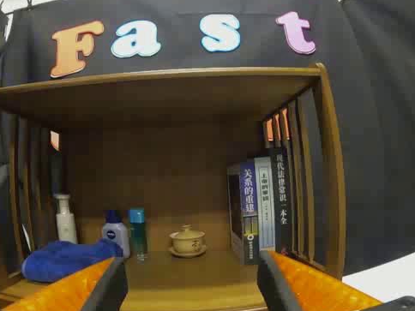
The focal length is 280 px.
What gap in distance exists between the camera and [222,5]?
3.871 ft

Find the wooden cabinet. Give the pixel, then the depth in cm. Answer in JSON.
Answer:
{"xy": [159, 203], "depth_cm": 71.3}

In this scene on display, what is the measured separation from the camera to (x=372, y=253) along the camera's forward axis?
42.13 inches

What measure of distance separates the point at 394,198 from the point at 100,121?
4.130 ft

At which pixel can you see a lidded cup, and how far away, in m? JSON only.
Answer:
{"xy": [188, 241], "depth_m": 0.631}

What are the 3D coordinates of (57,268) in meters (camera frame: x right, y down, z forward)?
(-0.256, 0.232, 0.388)

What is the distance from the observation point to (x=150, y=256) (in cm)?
64.4

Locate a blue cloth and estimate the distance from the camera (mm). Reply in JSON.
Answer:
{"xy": [65, 259], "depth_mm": 430}

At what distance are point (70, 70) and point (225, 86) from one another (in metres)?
0.965

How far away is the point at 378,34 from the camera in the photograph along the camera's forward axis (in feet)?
3.584

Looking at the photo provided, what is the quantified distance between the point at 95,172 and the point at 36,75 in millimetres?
788

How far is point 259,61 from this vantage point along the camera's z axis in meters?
1.144

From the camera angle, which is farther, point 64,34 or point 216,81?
point 64,34

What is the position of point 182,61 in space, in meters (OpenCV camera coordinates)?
(-0.103, -0.465, 1.125)

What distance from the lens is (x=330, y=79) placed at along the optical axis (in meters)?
1.152

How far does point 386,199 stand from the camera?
108.9 centimetres

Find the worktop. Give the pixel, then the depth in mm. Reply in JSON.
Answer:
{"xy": [186, 283], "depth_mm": 466}

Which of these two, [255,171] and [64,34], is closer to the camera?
[255,171]

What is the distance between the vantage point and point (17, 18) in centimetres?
108.7

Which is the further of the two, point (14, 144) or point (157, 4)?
point (157, 4)

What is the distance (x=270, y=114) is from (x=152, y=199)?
1.295 feet
